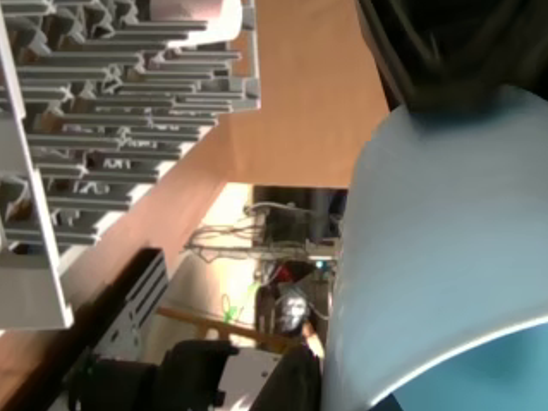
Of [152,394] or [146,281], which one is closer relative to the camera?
[152,394]

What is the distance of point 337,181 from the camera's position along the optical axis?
98.9 cm

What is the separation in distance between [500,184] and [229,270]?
10.924 ft

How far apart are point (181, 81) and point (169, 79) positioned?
0.014 metres

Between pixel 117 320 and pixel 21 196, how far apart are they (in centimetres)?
26.1

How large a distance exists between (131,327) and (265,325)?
301.6 centimetres

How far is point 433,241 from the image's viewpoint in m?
0.075

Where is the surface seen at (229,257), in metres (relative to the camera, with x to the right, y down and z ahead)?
(-0.254, 0.299, 3.350)

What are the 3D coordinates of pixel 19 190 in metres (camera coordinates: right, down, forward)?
(-0.153, -0.010, 0.350)

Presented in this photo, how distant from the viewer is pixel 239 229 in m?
3.464

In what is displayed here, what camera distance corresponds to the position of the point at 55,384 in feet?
1.647

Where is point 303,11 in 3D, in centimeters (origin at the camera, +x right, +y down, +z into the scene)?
(4.7, -30.8, 87.0)

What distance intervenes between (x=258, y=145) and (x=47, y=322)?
2.166 ft

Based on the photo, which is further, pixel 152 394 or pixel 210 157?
pixel 210 157

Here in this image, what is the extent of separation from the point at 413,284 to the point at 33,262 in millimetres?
332

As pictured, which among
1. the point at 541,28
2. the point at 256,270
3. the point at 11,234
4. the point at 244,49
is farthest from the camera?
the point at 256,270

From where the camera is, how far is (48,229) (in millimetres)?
344

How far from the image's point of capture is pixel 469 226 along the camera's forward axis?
7.3cm

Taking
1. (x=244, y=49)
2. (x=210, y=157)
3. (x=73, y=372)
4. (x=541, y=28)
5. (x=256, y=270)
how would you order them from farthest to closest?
1. (x=256, y=270)
2. (x=210, y=157)
3. (x=244, y=49)
4. (x=73, y=372)
5. (x=541, y=28)

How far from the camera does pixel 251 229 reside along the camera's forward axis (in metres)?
3.461

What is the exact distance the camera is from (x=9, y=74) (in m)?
0.300

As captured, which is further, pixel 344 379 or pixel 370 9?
pixel 370 9

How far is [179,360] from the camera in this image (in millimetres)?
491
